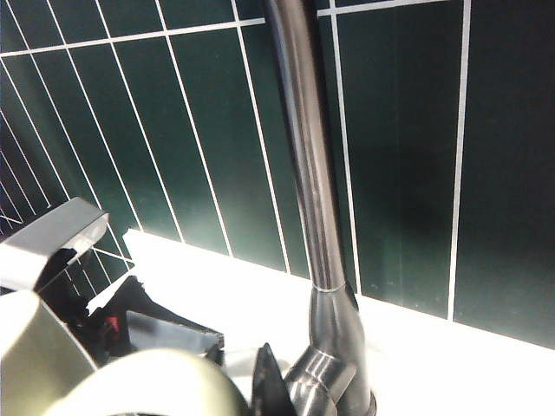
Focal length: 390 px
Question: what is distance of the spot at (422, 291) to the camera
Answer: approximately 32.2 centimetres

Question: Which is nearer in depth, the spot at (193, 194) or the spot at (510, 48)?
Answer: the spot at (510, 48)

Question: From the camera's point of view, which is nearer: the spot at (72, 59) or the spot at (447, 127)?
Answer: the spot at (447, 127)

Question: Between the spot at (422, 291) and the spot at (499, 235), how far is it?
Answer: approximately 8.3 centimetres

Question: Give me the depth of the spot at (42, 46).
Answer: approximately 43.4 centimetres

Question: What's the depth to the spot at (499, 235)?
Answer: approximately 26.3 centimetres

Question: Tell me the distance between the spot at (72, 59) and the spot at (510, 48).
Answer: approximately 40.7 centimetres

